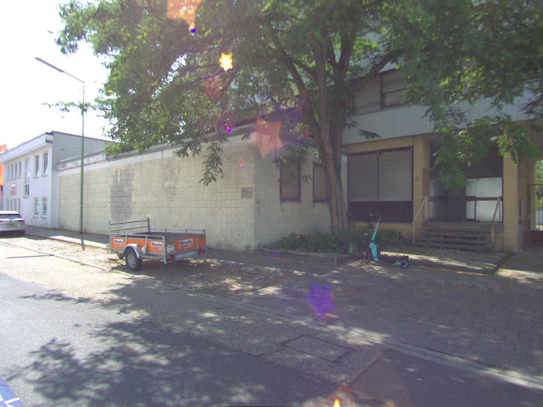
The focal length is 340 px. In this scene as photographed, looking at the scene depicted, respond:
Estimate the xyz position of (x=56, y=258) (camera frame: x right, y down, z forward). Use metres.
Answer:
(-7.09, 1.78, 10.79)

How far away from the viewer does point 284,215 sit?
11.5 metres

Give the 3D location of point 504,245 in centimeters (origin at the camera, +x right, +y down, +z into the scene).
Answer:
(758, 132, 1147)

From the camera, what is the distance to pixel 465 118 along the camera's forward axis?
11.8 metres

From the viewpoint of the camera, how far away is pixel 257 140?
10.5 metres

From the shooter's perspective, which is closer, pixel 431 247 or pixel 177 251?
pixel 177 251

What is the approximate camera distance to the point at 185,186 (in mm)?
12646

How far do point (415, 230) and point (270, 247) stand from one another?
17.1ft

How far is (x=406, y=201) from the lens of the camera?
13.5m

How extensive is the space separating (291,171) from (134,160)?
28.3 feet

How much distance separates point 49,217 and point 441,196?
75.6 ft

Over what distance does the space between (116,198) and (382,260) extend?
12999 mm

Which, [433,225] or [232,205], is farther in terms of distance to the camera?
[433,225]

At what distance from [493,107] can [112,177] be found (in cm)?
1586

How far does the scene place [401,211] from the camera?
13590 millimetres

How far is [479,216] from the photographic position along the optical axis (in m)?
16.1

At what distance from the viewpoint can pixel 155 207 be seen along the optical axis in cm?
1398

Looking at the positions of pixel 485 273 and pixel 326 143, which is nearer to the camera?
pixel 485 273

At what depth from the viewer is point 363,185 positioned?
574 inches

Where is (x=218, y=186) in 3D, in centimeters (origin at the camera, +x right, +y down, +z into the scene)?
(-184, -58, 1148)

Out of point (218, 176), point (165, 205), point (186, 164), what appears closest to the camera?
point (218, 176)

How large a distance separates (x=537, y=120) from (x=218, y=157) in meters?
10.1

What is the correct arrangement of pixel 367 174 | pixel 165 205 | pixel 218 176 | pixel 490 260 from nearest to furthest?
pixel 490 260, pixel 218 176, pixel 165 205, pixel 367 174
